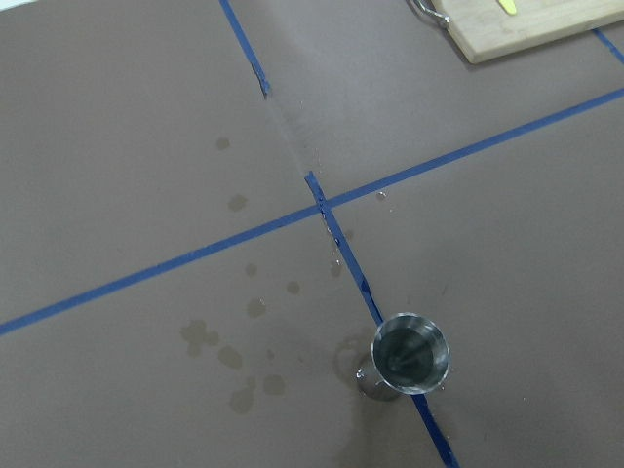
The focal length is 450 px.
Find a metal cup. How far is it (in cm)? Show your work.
Position in the image: (391, 372)
Edge pixels: (372, 344), (442, 380)
Size in pixels = √((442 - 372)² + (380 - 344)²) = 79 px
True size ≈ 4.8 cm
Distance = focal length · true size / size in pixels = 450 · 4.8 / 79 = 27.3 cm
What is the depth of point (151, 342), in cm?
39.2
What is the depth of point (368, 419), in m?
0.369
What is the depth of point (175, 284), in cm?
41.4
